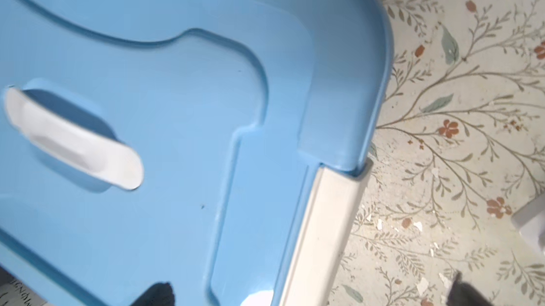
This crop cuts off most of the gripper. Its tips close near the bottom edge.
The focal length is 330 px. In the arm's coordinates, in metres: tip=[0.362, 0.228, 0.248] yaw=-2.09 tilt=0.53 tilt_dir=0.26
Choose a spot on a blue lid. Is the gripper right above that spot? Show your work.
Blue lid: pixel (202, 43)
Going straight down, the gripper lands at: (352, 226)
Gap right in the picture ≈ -0.069 m
Gap up in the picture ≈ 0.074 m
Picture right, in the arm's axes = (cos(yaw), sin(yaw)) = (cos(-2.09), sin(-2.09)) = (-0.496, -0.868)
Picture up, in the arm's axes = (-sin(yaw), cos(yaw)) = (0.868, -0.496)
Move = gap right × picture right + gap up × picture up = -0.069 × (-0.496, -0.868) + 0.074 × (0.868, -0.496) = (0.098, 0.023) m
Goal = tip + move = (0.362, 0.228) + (0.098, 0.023) = (0.460, 0.251) m
Length of the move = √(0.098² + 0.023²) = 0.101 m
Lined up (within 0.02 m)? 0.101 ≥ 0.02, so no
